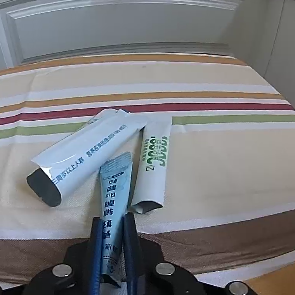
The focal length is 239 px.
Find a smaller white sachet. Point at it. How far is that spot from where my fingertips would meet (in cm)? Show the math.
Where the fingertips would meet: pixel (112, 227), depth ≈ 13.1 cm
Smaller white sachet: pixel (154, 168), depth ≈ 14.6 cm
Ahead = object depth - fingertip depth = 14.6 - 13.1 = 1.5 cm
Right of the fingertips ≈ 2.6 cm
Down from the fingertips ≈ -3.2 cm
Total distance = √(ahead² + right² + down²) = √(1.5² + 2.6² + (-3.2)²) = 4.4 cm
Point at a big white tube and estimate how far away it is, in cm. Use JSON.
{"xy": [84, 156], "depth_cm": 14.2}
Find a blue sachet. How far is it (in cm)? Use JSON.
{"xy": [114, 203], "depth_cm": 12.7}
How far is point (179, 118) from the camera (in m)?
0.197
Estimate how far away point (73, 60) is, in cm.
28.1
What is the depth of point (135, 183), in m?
0.154
